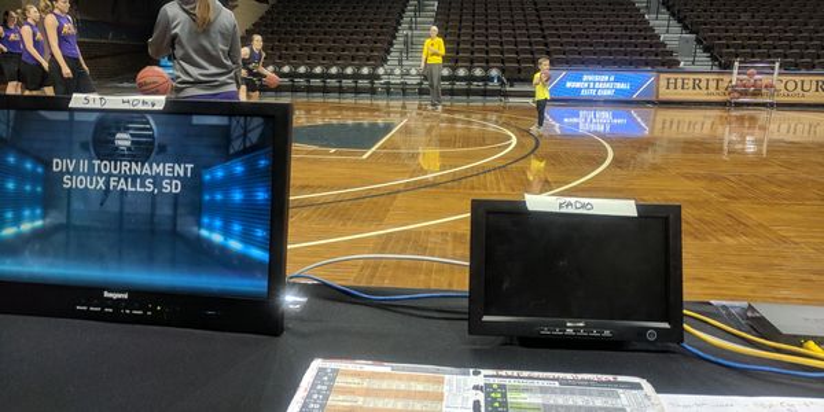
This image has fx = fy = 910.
Operator: Work out how far the white label tape on monitor at pixel (581,205) is from the camera's viewpoint. Measure in mm. Digits only.
Robot: 1082
Operator: Tell me how long the white label tape on monitor at pixel (581,205) is, end to end. Measure in mm. Digits only.
Robot: 132
Operator: So how long's the black monitor at pixel (574,275), in mm? Digits only.
Robot: 246
Operator: Please estimate how far the black monitor at pixel (574,275) lies from the white label tape on monitor at pixel (581,205). Measure in mm. Digits only.
Robot: 83
Operator: What is the distance between the camera and the black monitor at pixel (574,275), in mm? Digits only.
Robot: 1073
